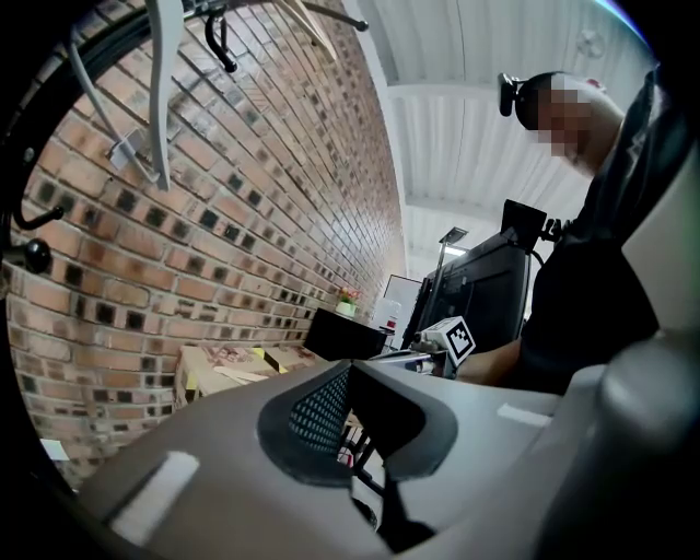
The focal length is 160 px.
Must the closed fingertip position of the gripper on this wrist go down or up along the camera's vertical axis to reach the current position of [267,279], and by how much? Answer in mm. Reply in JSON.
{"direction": "up", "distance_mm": 59}

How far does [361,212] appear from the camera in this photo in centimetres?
105.8

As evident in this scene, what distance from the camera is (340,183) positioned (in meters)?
0.77

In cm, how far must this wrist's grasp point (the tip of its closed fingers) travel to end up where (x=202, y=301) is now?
48.9

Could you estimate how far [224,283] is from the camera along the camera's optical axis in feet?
1.39

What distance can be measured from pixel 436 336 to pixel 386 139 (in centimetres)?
149.3

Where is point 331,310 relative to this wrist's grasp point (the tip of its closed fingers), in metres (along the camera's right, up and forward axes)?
(-0.116, -0.137, 0.959)

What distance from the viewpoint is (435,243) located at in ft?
10.23

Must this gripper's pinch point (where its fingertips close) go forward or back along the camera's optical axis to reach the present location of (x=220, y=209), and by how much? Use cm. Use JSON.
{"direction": "forward", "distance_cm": 24.3}

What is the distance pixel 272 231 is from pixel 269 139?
30.2cm

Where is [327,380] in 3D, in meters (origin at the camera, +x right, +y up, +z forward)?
(-0.011, -0.050, 0.076)

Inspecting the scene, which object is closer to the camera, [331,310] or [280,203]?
[280,203]

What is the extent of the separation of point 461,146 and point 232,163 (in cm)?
197.5

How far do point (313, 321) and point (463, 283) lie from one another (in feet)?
2.58

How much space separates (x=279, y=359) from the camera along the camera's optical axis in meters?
0.58

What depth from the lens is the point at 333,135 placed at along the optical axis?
0.60 metres

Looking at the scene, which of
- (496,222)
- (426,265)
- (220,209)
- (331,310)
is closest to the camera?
(220,209)

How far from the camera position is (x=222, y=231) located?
37.8 centimetres

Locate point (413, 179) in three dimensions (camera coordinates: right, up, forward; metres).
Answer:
(0.870, 1.345, 1.904)

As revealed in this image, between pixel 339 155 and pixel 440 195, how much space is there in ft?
6.25

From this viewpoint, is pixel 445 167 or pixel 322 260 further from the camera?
pixel 445 167

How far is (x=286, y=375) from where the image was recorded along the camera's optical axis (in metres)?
0.08

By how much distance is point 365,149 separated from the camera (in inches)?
34.18

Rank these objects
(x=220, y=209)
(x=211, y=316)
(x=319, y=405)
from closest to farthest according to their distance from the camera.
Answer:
(x=319, y=405) < (x=220, y=209) < (x=211, y=316)

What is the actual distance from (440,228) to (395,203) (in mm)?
1409

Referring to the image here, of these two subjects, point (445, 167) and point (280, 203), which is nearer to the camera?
point (280, 203)

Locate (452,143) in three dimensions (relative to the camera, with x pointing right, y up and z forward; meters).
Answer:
(1.048, 1.389, 1.212)
